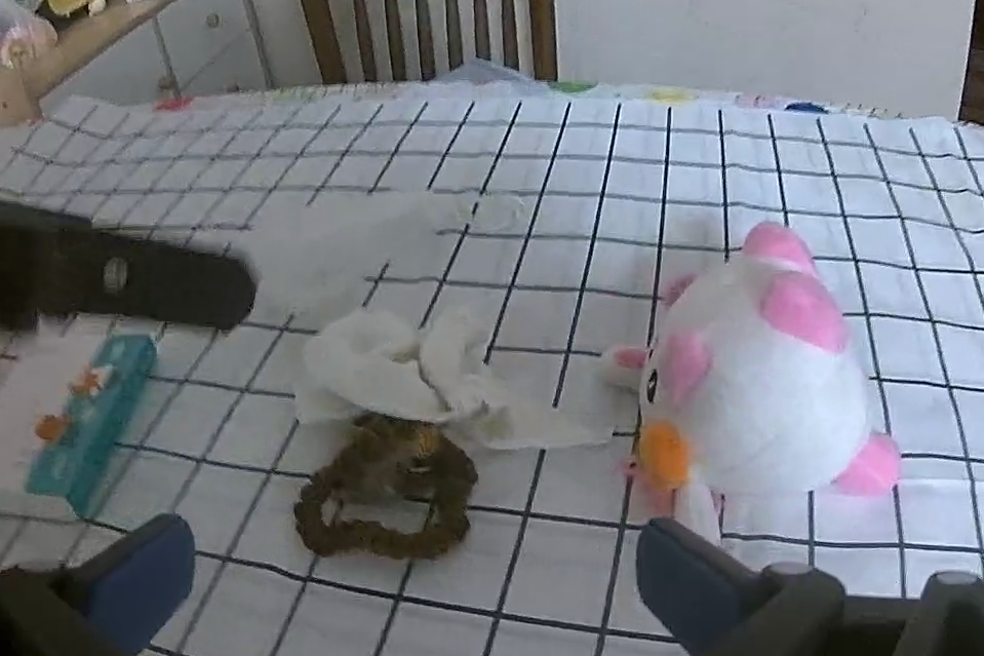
Judging by the photo, is the tissue box at pixel 39,456 more to the left or more to the right than the white cloth at pixel 370,358?
left

Which way must the tissue box at pixel 39,456 move to reach the brown scrunchie, left or right?
right

Is the brown scrunchie less than 3 cm wide from edge to edge? (yes/no)
no

